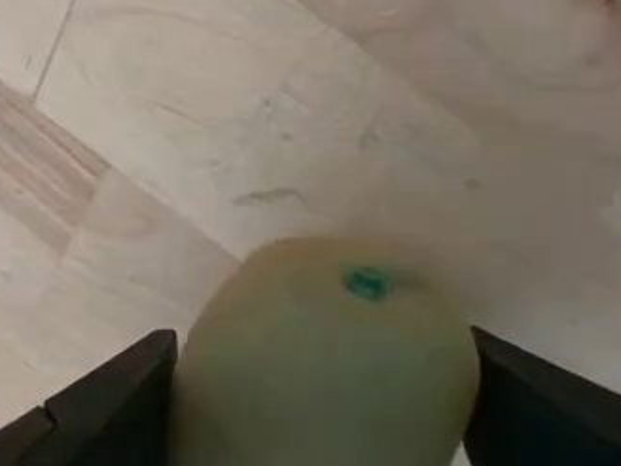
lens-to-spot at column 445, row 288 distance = 4.4 inches
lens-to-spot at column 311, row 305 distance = 3.4 inches
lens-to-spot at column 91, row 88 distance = 4.5 inches
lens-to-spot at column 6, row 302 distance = 5.5 inches
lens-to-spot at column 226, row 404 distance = 3.2 inches
